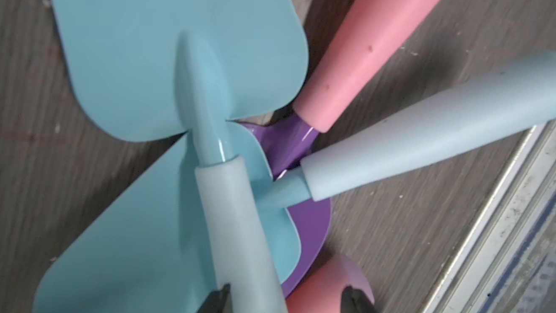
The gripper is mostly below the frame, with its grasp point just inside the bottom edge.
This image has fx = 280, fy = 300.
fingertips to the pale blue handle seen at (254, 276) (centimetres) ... 1.7
